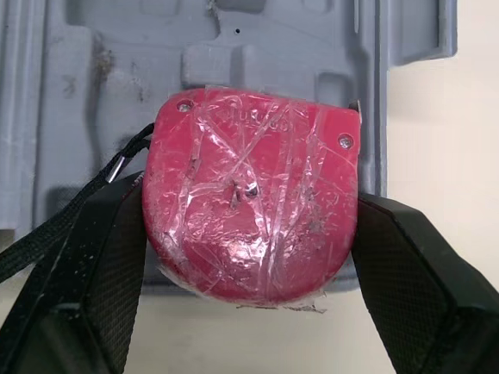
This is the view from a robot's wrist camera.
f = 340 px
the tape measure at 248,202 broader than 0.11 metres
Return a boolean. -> false
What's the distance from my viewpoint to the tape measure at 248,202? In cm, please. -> 8.4 centimetres
